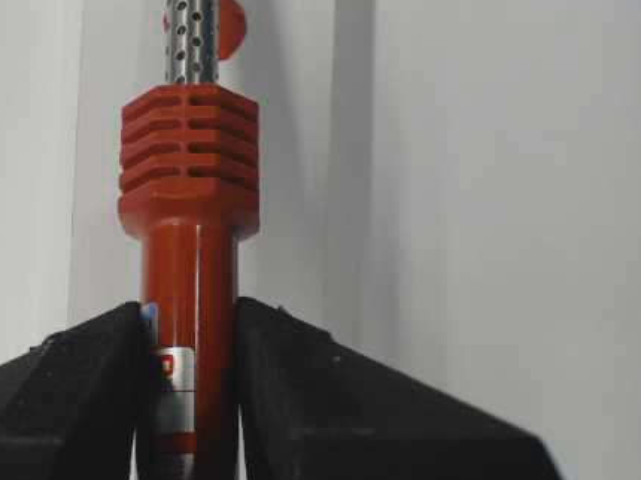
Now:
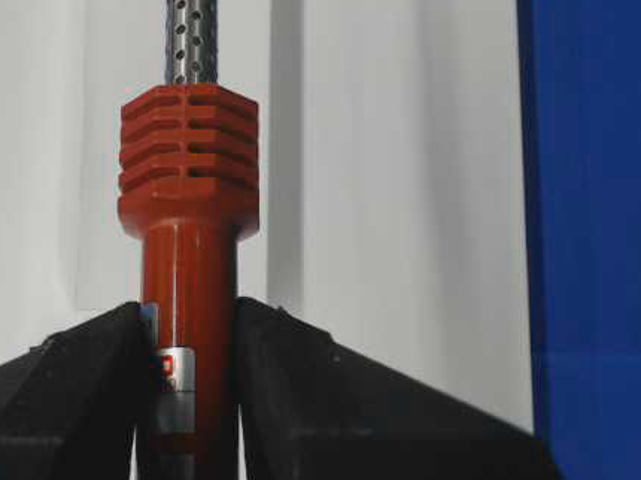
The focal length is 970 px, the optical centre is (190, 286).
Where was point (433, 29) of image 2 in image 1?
[544, 120]
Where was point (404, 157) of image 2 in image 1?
[502, 298]
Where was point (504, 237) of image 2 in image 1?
[631, 408]
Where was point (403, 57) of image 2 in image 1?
[503, 160]
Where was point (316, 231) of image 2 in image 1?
hidden
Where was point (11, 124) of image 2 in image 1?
out of view
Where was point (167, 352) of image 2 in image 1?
moved
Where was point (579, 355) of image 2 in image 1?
out of view
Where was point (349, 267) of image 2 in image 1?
hidden
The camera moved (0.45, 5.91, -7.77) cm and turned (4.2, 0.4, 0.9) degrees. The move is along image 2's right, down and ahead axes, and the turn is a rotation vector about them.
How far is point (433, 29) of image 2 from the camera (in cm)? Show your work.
Same point in image 1: (544, 120)
Lens distortion: small
Corrected for the turn = (544, 120) rotated by (-4.2, -0.4, -0.9) degrees = (531, 187)
Parallax in y = 187 - 29 = 158 px
Pixels from centre = 187 - 286 = -99 px
Depth = (focal length · move down - pixels from centre · move ahead) / parallax = (970 · 5.91 - (-99) · (-7.77)) / 158 = (5732.7 - 769.23) / 158 = 4963.47 / 158 = 31.4 cm
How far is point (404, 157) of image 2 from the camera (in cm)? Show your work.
Same point in image 1: (502, 298)
Lens distortion: small
Corrected for the turn = (502, 298) rotated by (-4.2, -0.4, -0.9) degrees = (496, 364)
Parallax in y = 364 - 157 = 207 px
Pixels from centre = 364 - 286 = 78 px
Depth = (focal length · move down - pixels from centre · move ahead) / parallax = (970 · 5.91 - 78 · (-7.77)) / 207 = (5732.7 - (-606.06)) / 207 = 6338.76 / 207 = 30.6 cm
